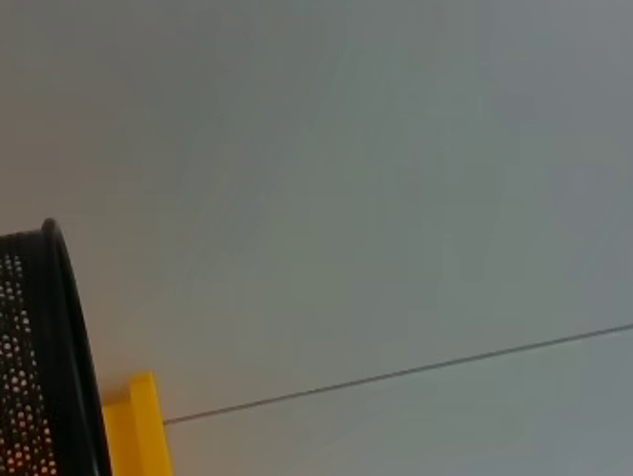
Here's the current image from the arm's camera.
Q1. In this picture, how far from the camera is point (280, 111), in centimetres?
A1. 41.9 centimetres

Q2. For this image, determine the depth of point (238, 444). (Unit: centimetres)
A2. 53.4 centimetres

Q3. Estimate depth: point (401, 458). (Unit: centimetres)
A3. 57.3 centimetres

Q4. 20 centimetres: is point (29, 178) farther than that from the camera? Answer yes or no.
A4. Yes

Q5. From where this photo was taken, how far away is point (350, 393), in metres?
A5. 0.529 metres

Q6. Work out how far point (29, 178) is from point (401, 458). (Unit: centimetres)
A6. 26.1 centimetres

